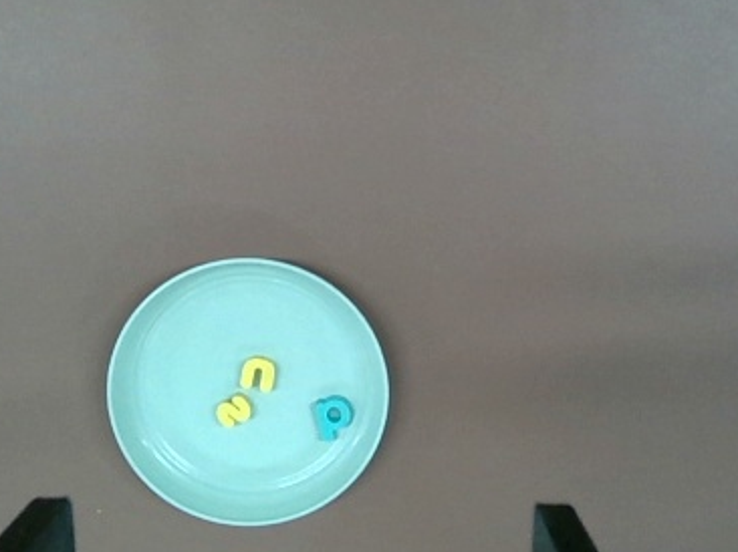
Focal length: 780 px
the green plate located at (x=178, y=347) further than 30 centimeters from cam
Return JSON. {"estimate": true}
The spot at pixel (x=158, y=5) to the green plate located at (x=178, y=347), how far (cm)? Round it. Return JSON. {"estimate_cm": 24}
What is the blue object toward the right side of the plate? A letter shaped like a p
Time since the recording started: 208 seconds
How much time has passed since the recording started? 208 seconds
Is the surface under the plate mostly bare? Yes, the surface around the plate is mostly empty.
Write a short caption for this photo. Three small colourful letters rest on a round plate on a plain brownish-grey surface.
